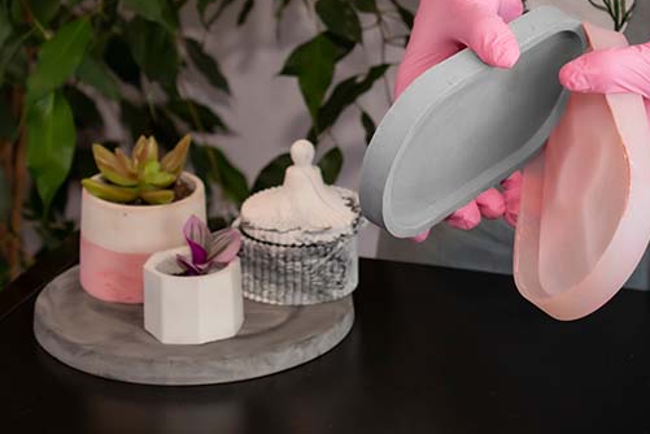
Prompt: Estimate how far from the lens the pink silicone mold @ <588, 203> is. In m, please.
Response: It's 1.204 m away.

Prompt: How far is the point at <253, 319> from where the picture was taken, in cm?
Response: I'd say 129.2 cm.

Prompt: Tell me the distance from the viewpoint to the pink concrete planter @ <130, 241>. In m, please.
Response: Maybe 1.315 m.

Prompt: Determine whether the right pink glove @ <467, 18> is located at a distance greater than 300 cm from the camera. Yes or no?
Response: no

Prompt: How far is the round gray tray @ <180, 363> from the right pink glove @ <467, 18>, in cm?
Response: Roughly 26.7 cm in a straight line.

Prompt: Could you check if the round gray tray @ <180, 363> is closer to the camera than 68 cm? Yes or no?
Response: no

